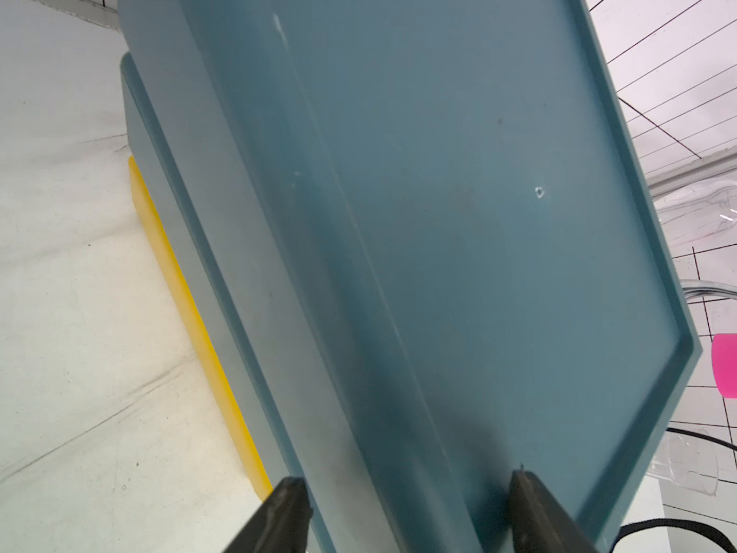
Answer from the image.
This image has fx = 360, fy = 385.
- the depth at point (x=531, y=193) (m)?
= 0.120
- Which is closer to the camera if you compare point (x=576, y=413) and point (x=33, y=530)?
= point (x=576, y=413)
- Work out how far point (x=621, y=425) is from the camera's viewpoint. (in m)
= 0.126
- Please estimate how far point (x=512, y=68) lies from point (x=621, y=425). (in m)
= 0.128
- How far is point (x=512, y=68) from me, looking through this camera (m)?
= 0.125
